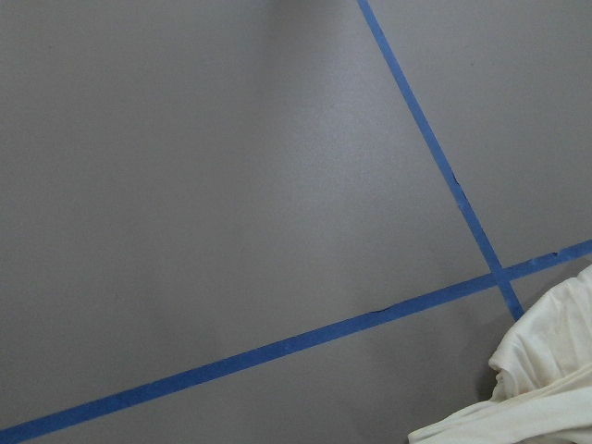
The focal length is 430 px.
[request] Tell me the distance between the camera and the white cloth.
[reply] approx. 10.8 inches
